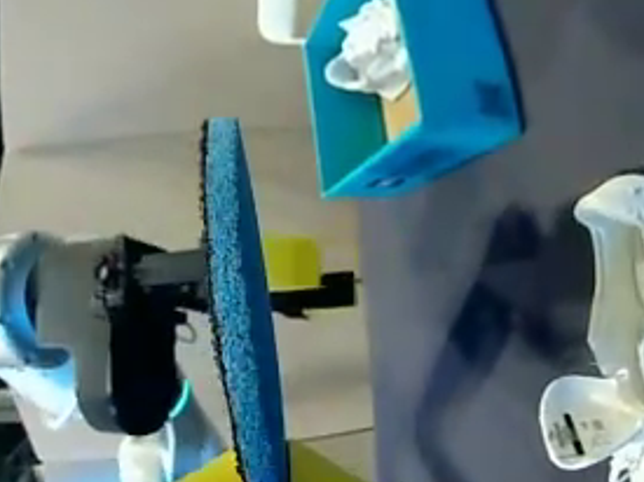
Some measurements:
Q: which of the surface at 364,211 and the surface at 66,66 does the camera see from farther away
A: the surface at 66,66
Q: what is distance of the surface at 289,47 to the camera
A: 202 centimetres
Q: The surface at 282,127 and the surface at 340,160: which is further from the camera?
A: the surface at 282,127
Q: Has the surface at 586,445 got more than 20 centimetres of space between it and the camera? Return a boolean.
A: true
